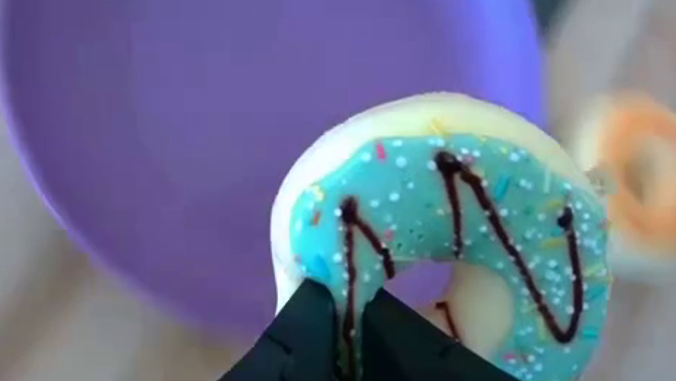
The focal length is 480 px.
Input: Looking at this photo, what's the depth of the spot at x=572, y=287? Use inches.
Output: Approximately 4.2 in
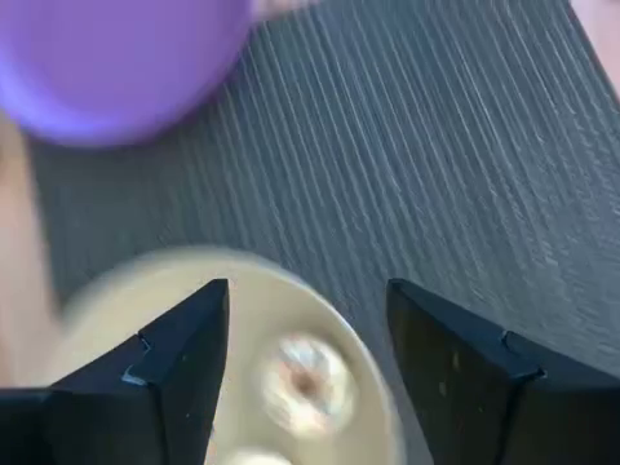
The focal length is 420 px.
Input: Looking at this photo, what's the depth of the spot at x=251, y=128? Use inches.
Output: Approximately 10.3 in
